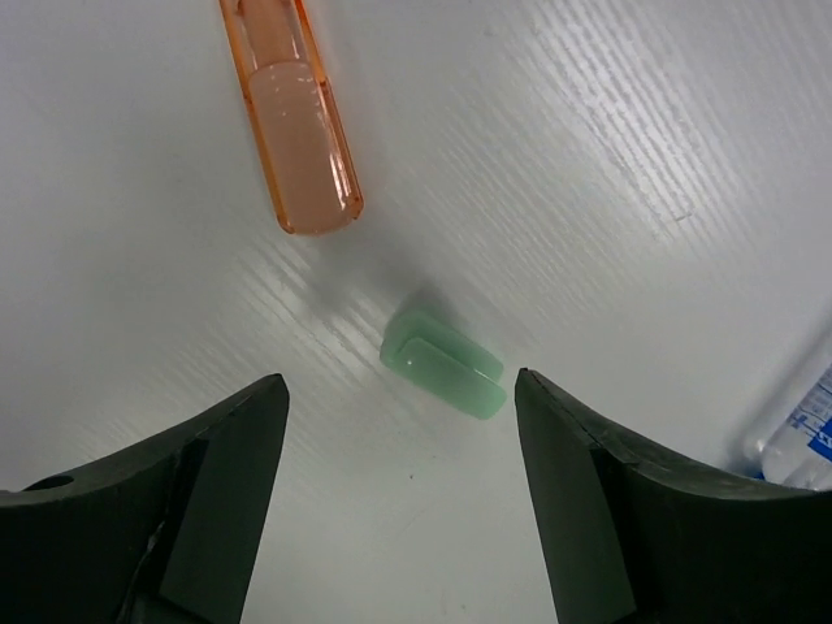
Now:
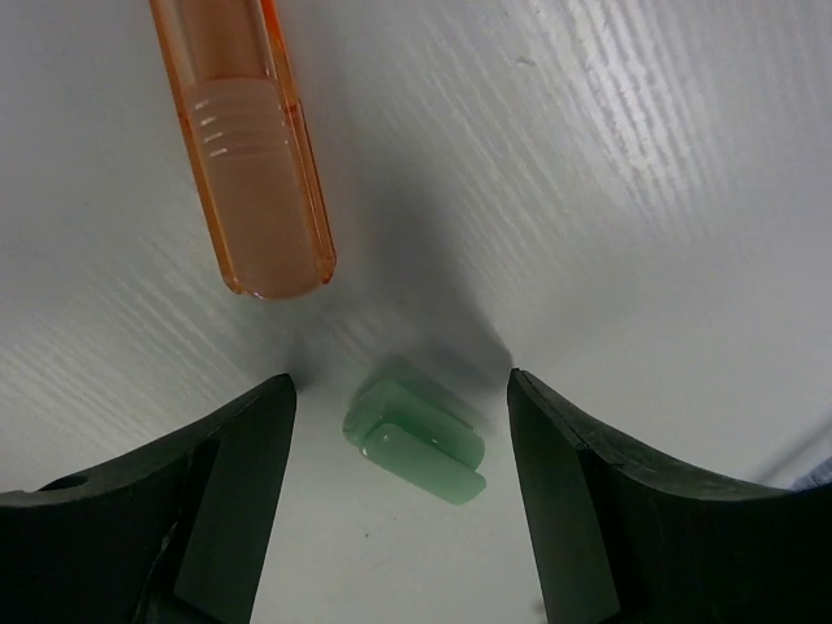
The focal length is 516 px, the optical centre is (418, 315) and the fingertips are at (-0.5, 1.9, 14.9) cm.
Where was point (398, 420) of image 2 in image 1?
[424, 338]
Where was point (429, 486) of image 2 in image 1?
[455, 402]
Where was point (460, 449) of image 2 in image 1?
[481, 365]
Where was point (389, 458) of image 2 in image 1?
[418, 371]
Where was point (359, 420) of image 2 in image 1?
[390, 341]
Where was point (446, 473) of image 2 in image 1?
[470, 385]
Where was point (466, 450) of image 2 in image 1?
[486, 366]
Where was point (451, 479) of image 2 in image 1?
[475, 391]
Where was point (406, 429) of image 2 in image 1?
[431, 345]
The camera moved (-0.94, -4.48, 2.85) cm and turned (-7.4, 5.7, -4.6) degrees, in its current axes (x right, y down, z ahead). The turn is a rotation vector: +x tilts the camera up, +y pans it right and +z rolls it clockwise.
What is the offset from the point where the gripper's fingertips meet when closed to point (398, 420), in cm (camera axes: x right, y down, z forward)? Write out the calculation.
Match in image 1: (424, 338)
Lens distortion: small
Without the rotation = (424, 338) rotated by (7.4, -5.7, 4.6) degrees = (373, 270)
Disparity in y = 270 - 420 = -150 px
Pixels from centre = 270 - 315 = -45 px
Depth = (focal length * move down - pixels from centre * move ahead) / disparity = (516 * (-4.48) - (-45) * 2.85) / (-150) = (-2311.68 - (-128.25)) / (-150) = -2183.43 / (-150) = 14.6 cm
Right of the camera = (x - centre x) * depth / focal length = (398 - 418) * 14.6 / 516 = -0.6 cm
Down from the camera = (y - centre y) * depth / focal length = (420 - 315) * 14.6 / 516 = 3.0 cm
From the fingertips = (right, down, depth) - fingertips = (-0.6, 3.0, 14.6) - (-0.5, 1.9, 14.9) = (-0.1, 1.1, -0.3) cm
Between the fingers? yes
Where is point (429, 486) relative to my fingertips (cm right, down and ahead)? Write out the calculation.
Match in image 1: (455, 402)
Lens distortion: small
Without the rotation = (455, 402) rotated by (7.4, -5.7, 4.6) degrees = (399, 335)
Disparity in y = 335 - 486 = -151 px
Pixels from centre = 335 - 315 = 20 px
Depth = (focal length * move down - pixels from centre * move ahead) / disparity = (516 * (-4.48) - 20 * 2.85) / (-151) = (-2311.68 - 57) / (-151) = -2368.68 / (-151) = 15.7 cm
Right of the camera = (x - centre x) * depth / focal length = (429 - 418) * 15.7 / 516 = 0.3 cm
Down from the camera = (y - centre y) * depth / focal length = (486 - 315) * 15.7 / 516 = 5.2 cm
From the fingertips = (right, down, depth) - fingertips = (0.3, 5.2, 15.7) - (-0.5, 1.9, 14.9) = (0.8, 3.3, 0.8) cm
Between the fingers? no
